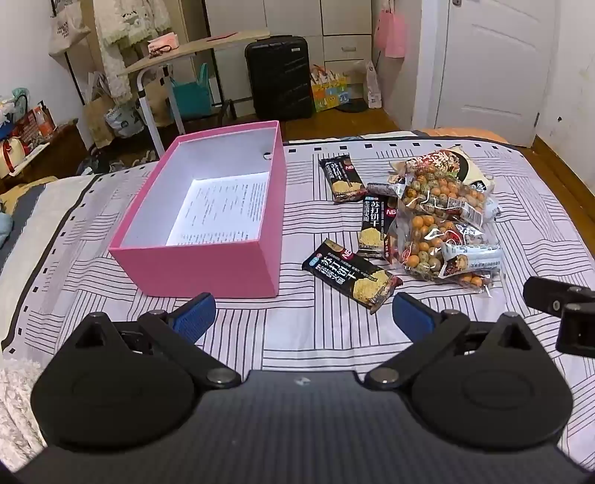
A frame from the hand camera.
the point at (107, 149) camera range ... 144.0 centimetres
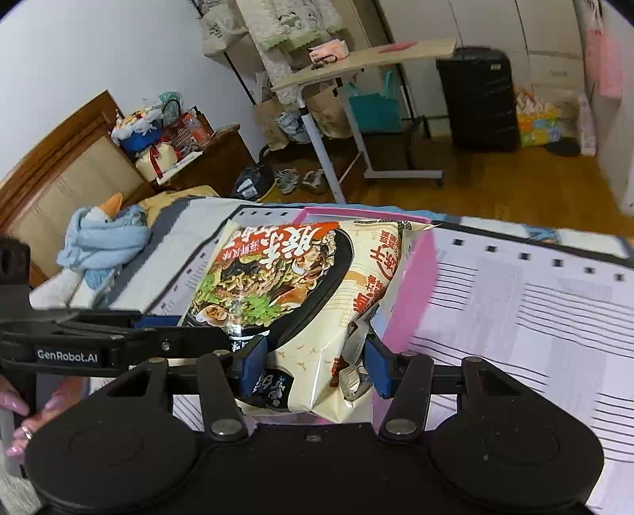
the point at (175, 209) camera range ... 93.4 centimetres
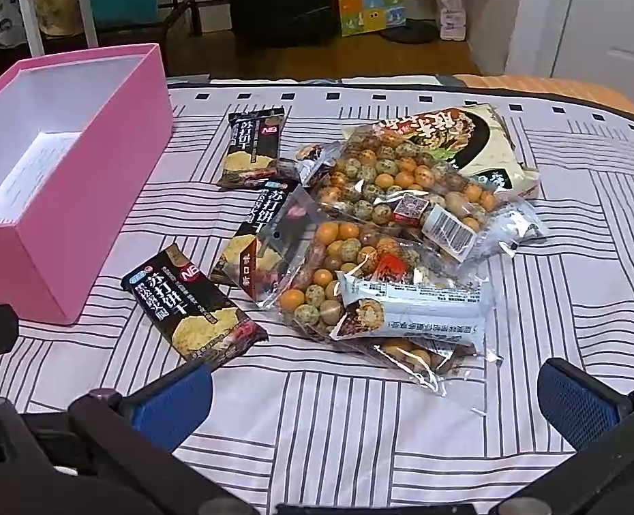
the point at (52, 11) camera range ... 135.2 centimetres
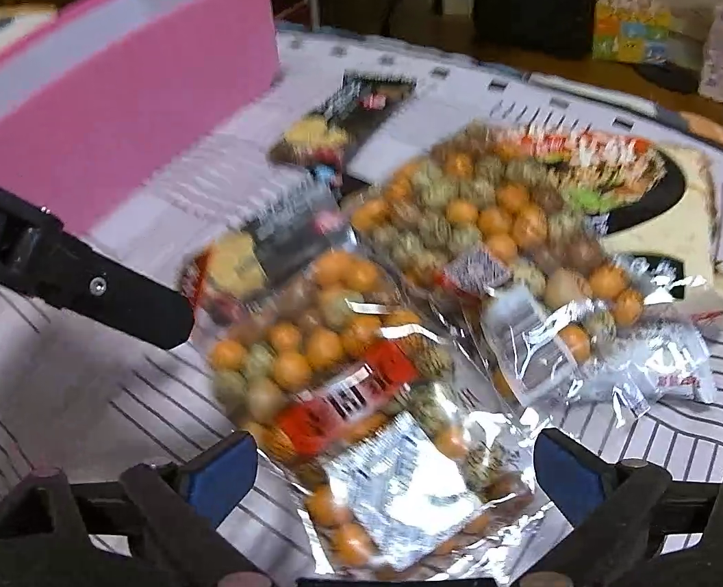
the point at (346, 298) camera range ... 21.1 centimetres
